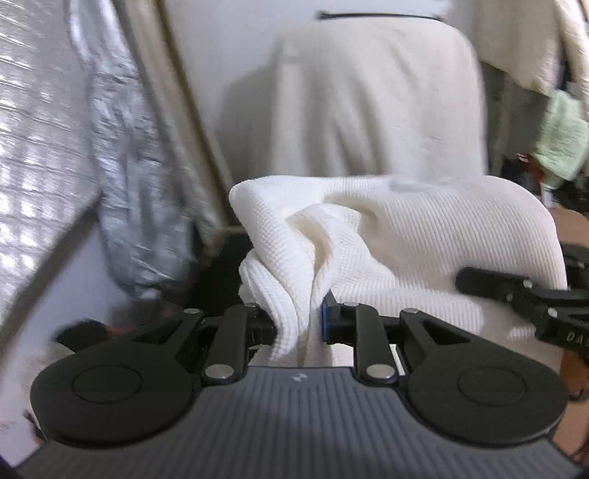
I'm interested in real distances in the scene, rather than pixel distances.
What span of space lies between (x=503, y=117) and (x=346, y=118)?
0.728 metres

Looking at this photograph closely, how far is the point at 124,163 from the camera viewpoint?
78.0 cm

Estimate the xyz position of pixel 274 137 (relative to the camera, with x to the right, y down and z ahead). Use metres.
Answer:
(-0.088, -0.352, 0.927)

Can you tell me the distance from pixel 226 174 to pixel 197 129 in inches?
10.71

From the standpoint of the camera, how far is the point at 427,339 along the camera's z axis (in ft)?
0.252

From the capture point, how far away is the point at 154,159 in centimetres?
87.0

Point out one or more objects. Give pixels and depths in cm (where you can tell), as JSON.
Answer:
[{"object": "cream cloth", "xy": [376, 103], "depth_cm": 76.0}, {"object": "white waffle-knit garment", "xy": [423, 243]}]

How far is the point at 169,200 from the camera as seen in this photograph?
0.956 meters

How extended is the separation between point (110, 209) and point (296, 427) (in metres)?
0.928

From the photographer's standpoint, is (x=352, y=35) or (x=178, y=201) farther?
(x=178, y=201)

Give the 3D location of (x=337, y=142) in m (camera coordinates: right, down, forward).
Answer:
(0.127, -0.319, 0.880)

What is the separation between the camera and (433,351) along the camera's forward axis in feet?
0.228

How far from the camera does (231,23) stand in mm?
905

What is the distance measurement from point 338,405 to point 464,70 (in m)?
1.058

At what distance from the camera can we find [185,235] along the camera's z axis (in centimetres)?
100.0

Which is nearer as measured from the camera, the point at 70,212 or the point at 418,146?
the point at 70,212

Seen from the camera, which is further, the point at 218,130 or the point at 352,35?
the point at 218,130

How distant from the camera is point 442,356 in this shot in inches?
2.59
